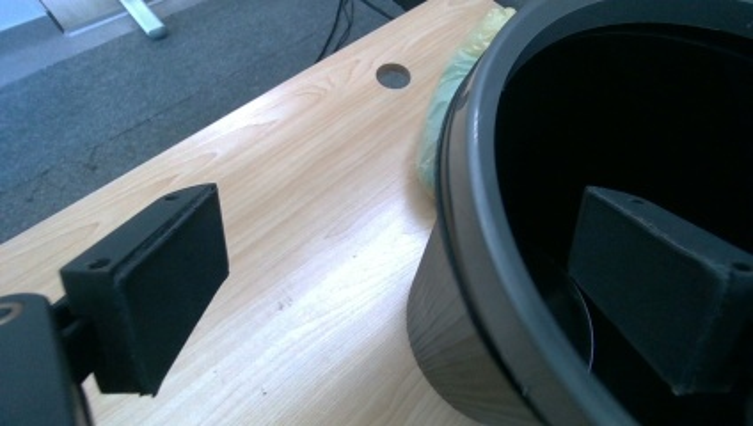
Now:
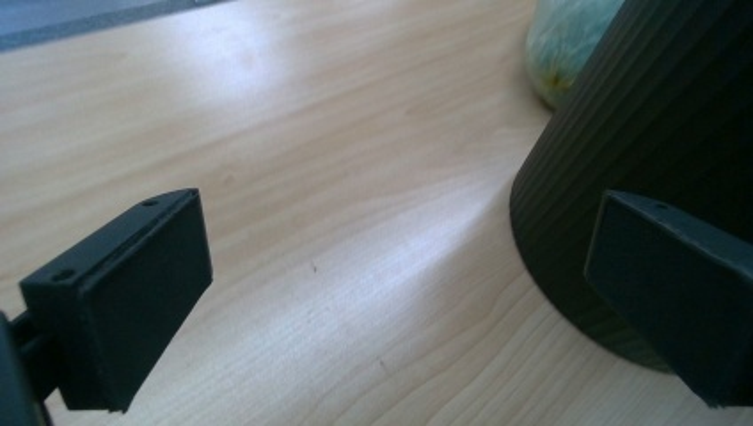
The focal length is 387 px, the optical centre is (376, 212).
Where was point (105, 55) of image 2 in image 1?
[82, 229]
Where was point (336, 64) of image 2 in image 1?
[266, 199]
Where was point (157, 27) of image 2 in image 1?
[117, 190]
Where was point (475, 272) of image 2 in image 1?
[379, 374]
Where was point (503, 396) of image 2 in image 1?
out of view
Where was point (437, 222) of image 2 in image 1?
[351, 337]
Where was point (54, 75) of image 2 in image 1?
[46, 258]
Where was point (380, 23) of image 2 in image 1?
[300, 145]
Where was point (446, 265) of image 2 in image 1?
[358, 372]
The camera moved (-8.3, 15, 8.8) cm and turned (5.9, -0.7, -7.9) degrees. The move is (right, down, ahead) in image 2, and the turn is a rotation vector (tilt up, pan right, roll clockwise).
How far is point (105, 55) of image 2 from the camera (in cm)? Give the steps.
In image 1: (82, 229)
Lens distortion: small
Corrected for the turn = (82, 229) rotated by (-5.9, 0.7, 7.9) degrees = (86, 228)
Disparity in y = 228 − 55 = 173 px
Pixels from centre = 228 − 212 = 16 px
Depth = (focal length × move down − pixels from centre × move ahead) / disparity = (387 × 15 − 16 × 8.8) / 173 = (5805 − 140.8) / 173 = 5664.2 / 173 = 32.7 cm
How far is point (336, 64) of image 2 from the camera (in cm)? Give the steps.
In image 1: (266, 199)
Lens distortion: small
Corrected for the turn = (266, 199) rotated by (-5.9, 0.7, 7.9) degrees = (271, 224)
Disparity in y = 224 − 64 = 160 px
Pixels from centre = 224 − 212 = 12 px
Depth = (focal length × move down − pixels from centre × move ahead) / disparity = (387 × 15 − 12 × 8.8) / 160 = (5805 − 105.6) / 160 = 5699.4 / 160 = 35.6 cm
